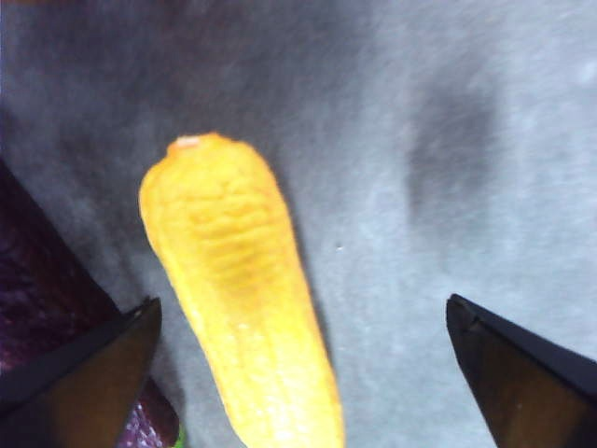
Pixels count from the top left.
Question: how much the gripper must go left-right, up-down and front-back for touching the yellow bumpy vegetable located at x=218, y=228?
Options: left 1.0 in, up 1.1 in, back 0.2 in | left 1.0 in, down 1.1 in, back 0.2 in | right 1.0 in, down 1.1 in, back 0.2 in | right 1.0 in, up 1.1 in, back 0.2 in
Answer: left 1.0 in, up 1.1 in, back 0.2 in

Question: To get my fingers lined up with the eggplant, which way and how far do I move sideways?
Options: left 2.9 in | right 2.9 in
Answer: left 2.9 in

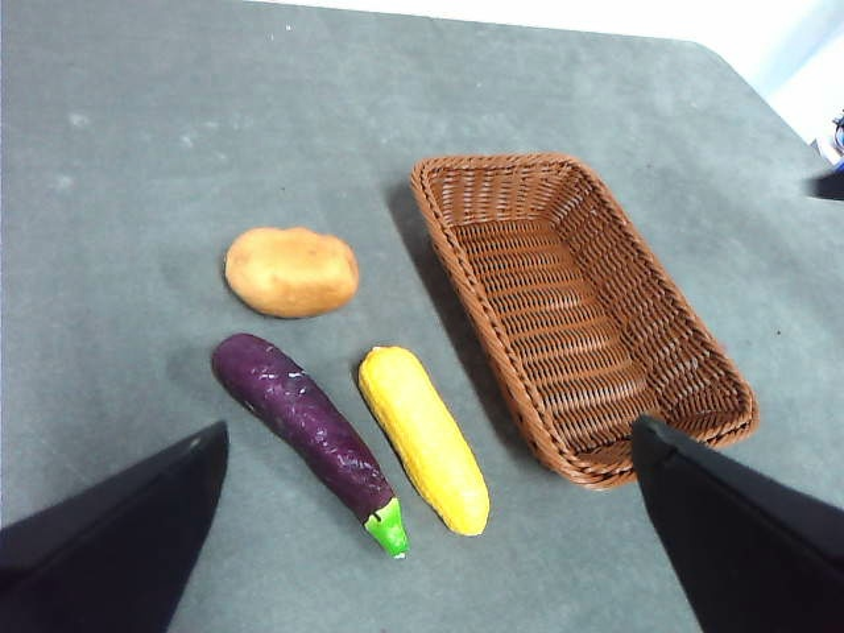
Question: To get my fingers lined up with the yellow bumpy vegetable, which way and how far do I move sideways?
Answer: Left 0.7 in.

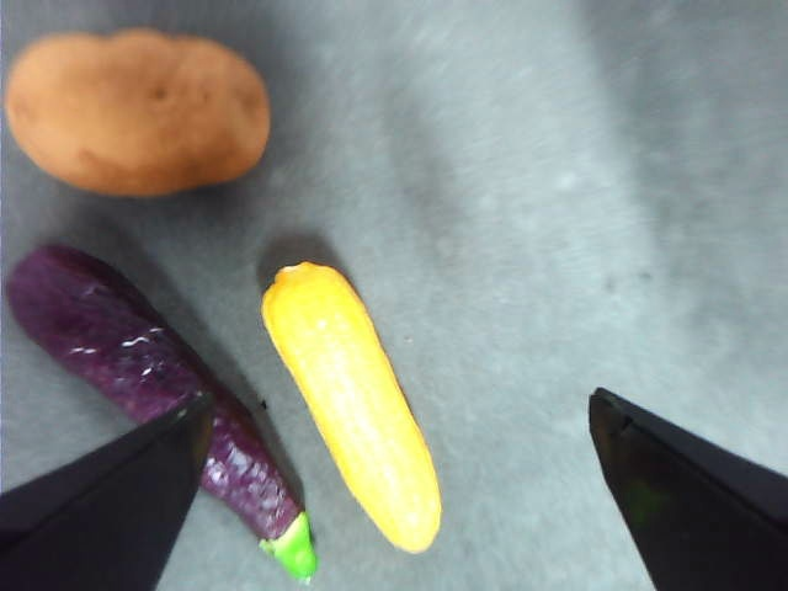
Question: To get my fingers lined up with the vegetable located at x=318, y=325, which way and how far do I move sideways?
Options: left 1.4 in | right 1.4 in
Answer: left 1.4 in

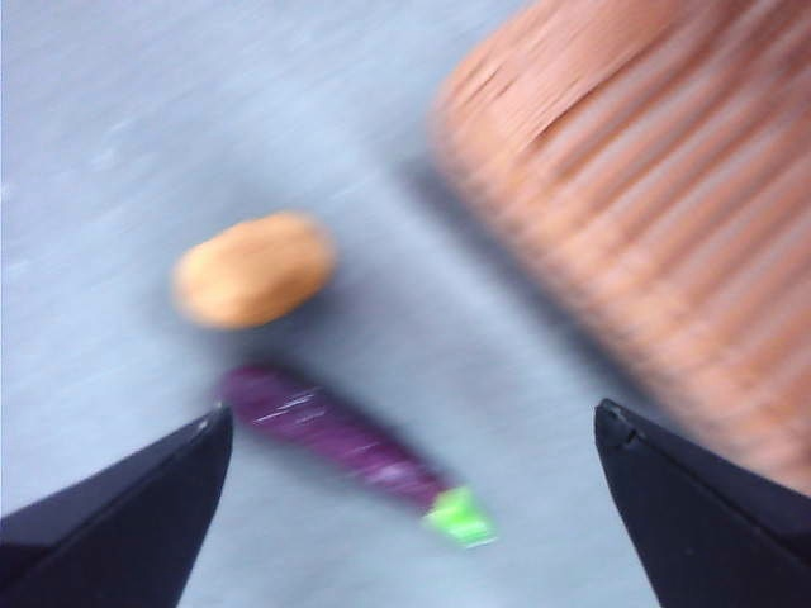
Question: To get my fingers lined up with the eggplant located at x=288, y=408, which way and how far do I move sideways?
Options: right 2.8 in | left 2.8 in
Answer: left 2.8 in

